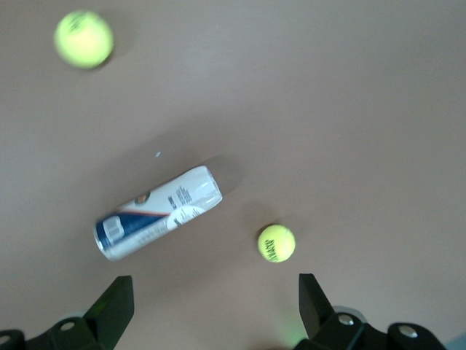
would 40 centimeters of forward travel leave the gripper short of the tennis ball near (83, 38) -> No
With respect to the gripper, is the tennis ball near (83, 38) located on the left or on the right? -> Left
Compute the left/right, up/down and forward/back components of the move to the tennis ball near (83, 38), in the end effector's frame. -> 19.4 centimeters left, 22.1 centimeters up, 24.7 centimeters forward
